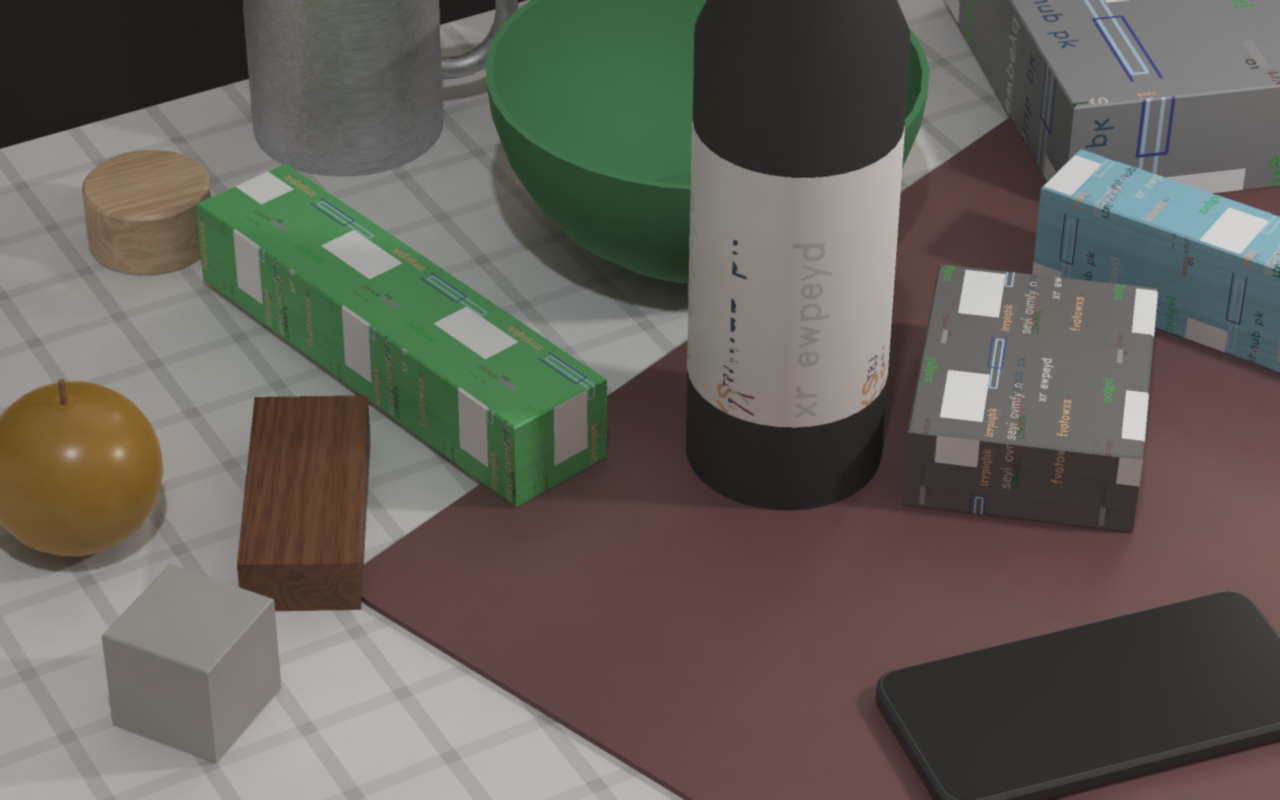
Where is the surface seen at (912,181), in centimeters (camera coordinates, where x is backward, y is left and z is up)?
(-136.5, -11.9, 9.5)

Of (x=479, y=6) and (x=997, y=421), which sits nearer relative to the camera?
(x=997, y=421)

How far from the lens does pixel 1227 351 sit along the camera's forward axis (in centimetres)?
126.0

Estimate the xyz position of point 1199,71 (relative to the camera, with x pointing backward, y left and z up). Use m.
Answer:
(-1.333, -0.238, 0.140)

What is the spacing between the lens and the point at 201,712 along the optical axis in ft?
3.48

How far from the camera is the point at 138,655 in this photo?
1.06 meters

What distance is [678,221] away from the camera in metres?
1.22

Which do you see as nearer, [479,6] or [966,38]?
[966,38]

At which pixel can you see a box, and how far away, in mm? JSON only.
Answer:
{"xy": [1032, 398], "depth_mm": 1177}

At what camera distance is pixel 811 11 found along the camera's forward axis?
3.480ft

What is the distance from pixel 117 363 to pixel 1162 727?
44.7 cm

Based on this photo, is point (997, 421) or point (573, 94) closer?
point (997, 421)

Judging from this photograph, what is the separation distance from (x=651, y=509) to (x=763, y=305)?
0.10 m

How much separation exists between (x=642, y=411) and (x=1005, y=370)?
14.4cm

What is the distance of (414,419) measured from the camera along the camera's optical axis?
1.21 m

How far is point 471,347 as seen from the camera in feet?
3.92

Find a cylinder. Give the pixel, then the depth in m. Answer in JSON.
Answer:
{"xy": [145, 211], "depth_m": 1.290}

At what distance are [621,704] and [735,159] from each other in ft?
0.64

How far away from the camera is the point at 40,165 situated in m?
1.37
